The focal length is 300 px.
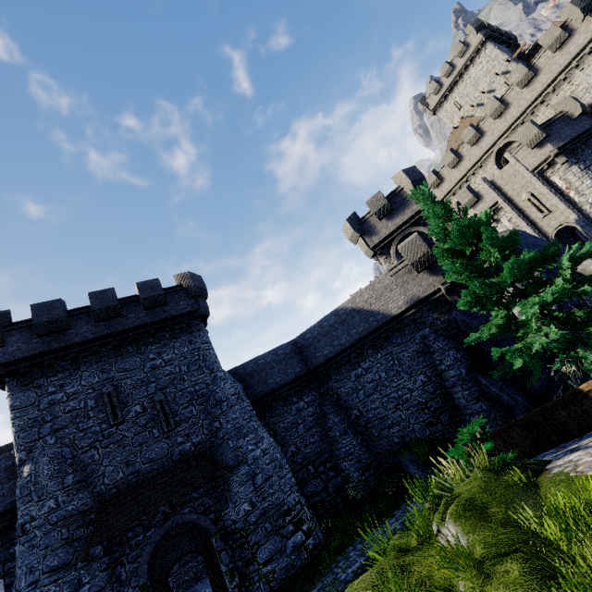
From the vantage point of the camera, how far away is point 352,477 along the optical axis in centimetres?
1761

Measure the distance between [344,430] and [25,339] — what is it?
60.7ft

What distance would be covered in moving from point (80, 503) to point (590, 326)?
2205 centimetres

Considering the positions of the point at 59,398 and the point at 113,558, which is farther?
the point at 59,398

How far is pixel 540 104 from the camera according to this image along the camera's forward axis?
2781cm

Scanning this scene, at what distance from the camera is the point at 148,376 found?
54.5ft

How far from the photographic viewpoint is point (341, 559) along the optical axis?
12211 mm

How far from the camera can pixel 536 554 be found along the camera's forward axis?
3855 millimetres

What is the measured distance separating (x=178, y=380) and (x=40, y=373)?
6581 millimetres

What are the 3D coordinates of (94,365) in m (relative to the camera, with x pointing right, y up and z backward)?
(-10.88, -3.78, -16.00)

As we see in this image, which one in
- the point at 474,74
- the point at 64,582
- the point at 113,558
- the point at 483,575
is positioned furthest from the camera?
the point at 474,74

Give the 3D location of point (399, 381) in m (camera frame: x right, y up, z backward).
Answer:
(6.30, -5.23, -18.09)

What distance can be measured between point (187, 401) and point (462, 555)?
50.2 ft

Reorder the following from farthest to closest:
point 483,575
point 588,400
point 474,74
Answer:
point 474,74
point 588,400
point 483,575

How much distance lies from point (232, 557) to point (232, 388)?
25.3 feet

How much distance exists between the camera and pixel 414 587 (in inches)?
180

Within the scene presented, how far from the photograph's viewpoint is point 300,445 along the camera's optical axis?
63.0 ft

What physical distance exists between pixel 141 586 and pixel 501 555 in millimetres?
15080

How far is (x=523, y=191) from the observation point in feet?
90.1

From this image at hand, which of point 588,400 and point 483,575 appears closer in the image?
point 483,575

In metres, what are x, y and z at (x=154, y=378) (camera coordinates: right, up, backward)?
(-7.95, -4.66, -16.67)

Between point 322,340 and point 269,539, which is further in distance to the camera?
point 322,340

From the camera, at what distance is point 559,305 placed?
11109mm
